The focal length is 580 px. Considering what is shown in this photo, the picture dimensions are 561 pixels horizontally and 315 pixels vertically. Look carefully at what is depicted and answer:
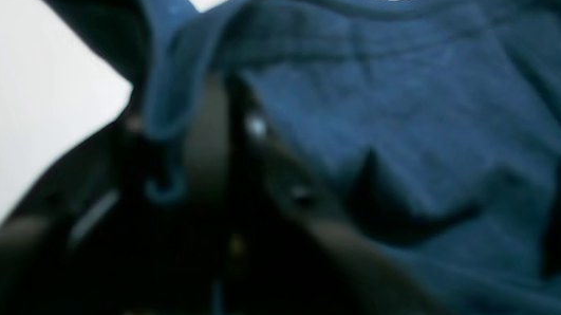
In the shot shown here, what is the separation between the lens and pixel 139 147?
97 millimetres

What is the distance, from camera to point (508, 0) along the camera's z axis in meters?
0.313

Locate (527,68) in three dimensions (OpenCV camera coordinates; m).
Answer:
(0.116, -0.043, 0.300)

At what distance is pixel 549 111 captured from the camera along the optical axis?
29.4 centimetres

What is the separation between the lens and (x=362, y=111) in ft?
0.872

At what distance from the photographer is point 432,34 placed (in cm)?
29.5

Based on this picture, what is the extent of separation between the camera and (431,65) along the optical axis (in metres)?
0.288

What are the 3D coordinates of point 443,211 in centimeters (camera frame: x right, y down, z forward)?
(6.5, 2.2, 25.2)

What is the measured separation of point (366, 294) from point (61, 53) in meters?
0.217

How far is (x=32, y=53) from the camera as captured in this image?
24.3cm

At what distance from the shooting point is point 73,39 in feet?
0.828

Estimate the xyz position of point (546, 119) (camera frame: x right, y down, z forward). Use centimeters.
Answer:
(12.0, -1.8, 29.1)

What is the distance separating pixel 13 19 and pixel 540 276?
0.835ft

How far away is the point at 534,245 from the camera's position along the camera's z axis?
10.47 inches
